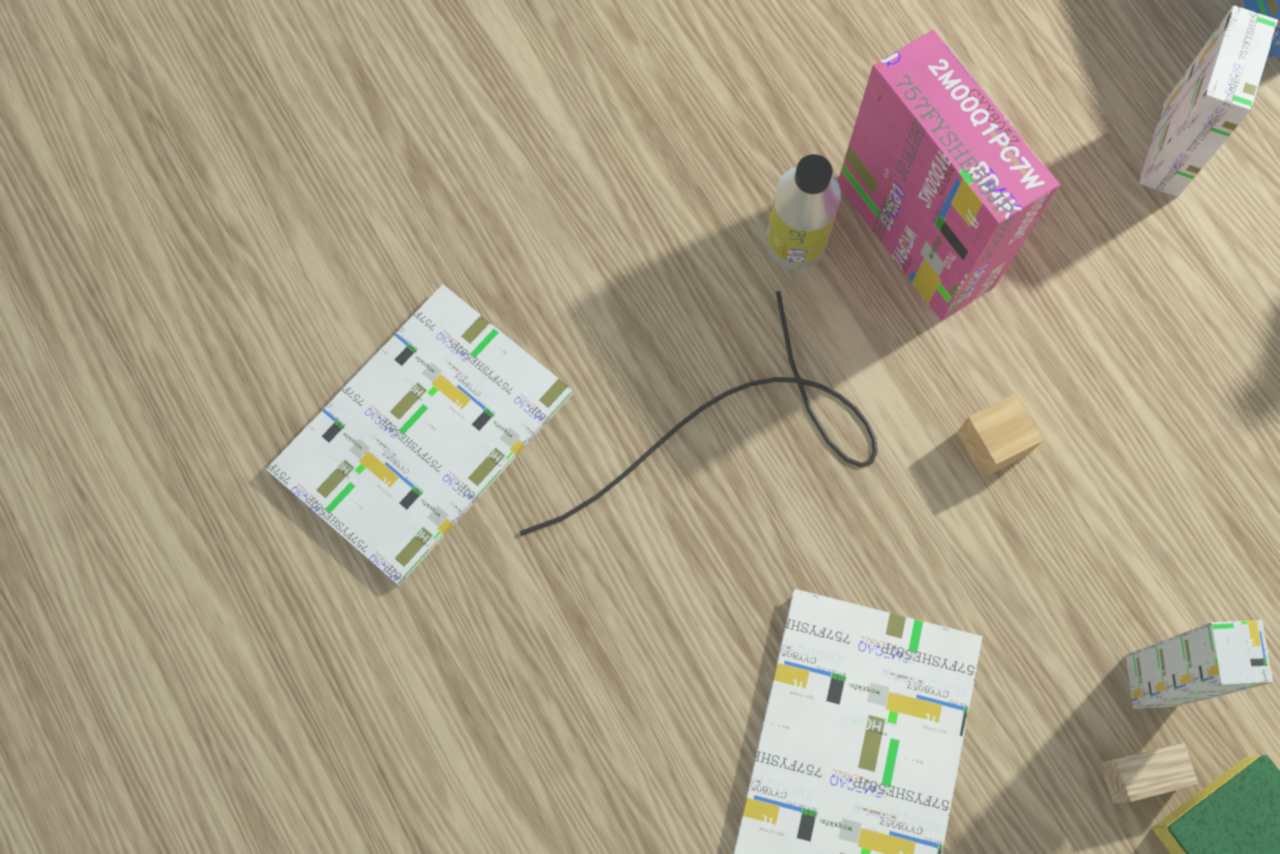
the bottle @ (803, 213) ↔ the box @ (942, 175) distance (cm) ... 12.6
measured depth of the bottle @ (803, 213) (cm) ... 116.1
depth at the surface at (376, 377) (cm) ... 121.9
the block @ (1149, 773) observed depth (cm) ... 109.6
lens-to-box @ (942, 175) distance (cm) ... 108.7
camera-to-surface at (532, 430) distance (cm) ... 120.5
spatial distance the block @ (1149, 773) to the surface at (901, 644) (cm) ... 21.4
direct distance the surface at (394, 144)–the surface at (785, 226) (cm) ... 38.1
